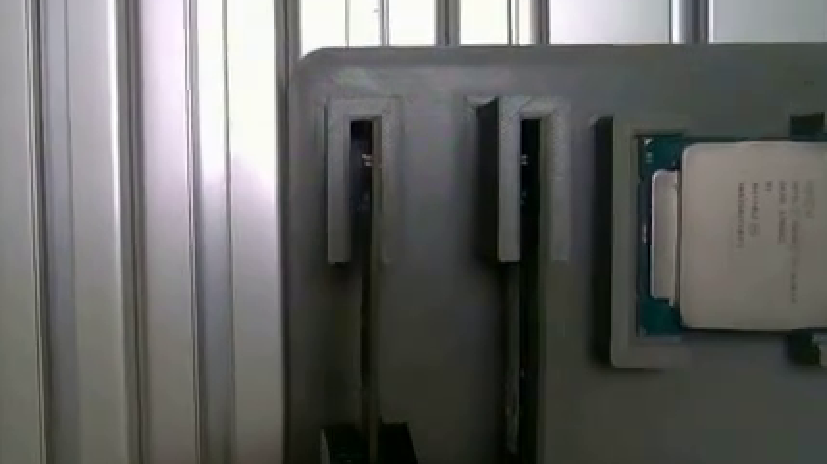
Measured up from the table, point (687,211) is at two centimetres.
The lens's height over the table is nineteen centimetres.
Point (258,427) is zero centimetres above the table.
